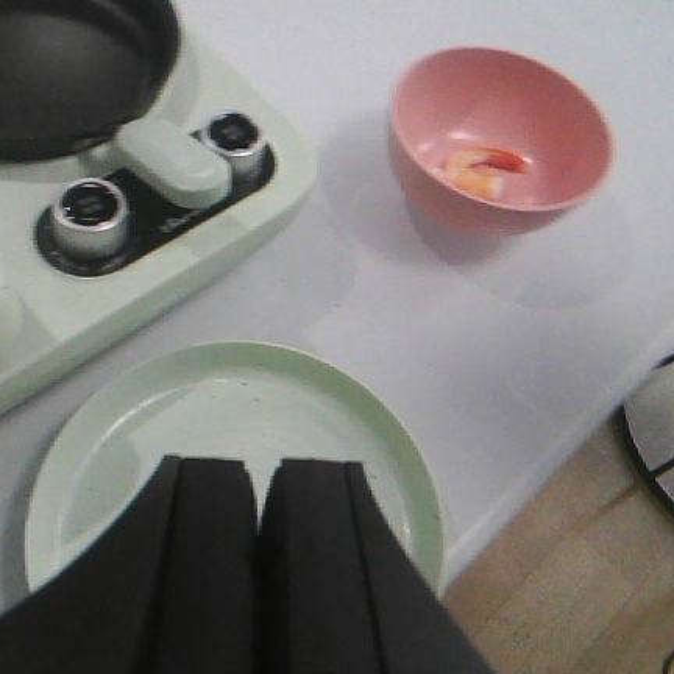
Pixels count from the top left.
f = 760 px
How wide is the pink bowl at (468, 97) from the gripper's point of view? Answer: 5.3 in
